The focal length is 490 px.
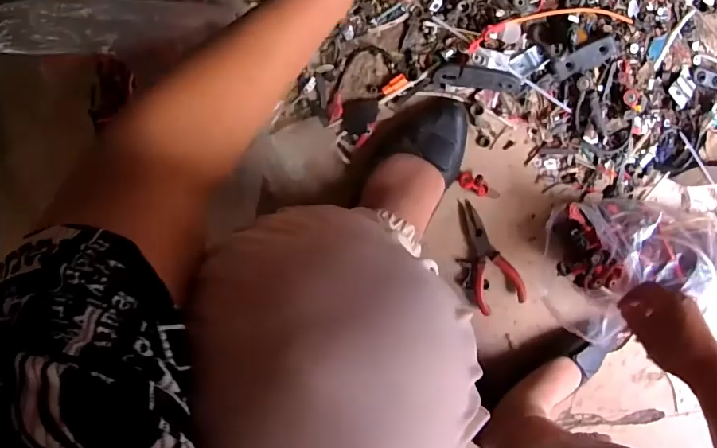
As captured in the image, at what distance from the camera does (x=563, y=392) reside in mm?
586

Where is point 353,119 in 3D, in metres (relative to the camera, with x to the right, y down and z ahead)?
(-0.005, -0.119, 0.551)

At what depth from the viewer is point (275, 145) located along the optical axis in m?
0.55

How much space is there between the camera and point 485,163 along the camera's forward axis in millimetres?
554

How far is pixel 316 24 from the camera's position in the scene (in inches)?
13.93

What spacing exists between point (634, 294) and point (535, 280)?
0.468 ft

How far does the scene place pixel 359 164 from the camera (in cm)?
56.0

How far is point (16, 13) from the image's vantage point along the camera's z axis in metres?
0.26

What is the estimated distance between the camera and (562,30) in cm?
46.4

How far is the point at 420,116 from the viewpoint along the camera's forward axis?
525 millimetres

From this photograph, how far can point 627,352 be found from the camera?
0.61 m

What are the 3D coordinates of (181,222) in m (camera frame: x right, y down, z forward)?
(-0.089, 0.001, 0.238)

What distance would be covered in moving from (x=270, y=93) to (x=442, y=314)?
0.22 m

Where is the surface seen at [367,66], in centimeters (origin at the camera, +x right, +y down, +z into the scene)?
(1.2, -17.7, 53.7)
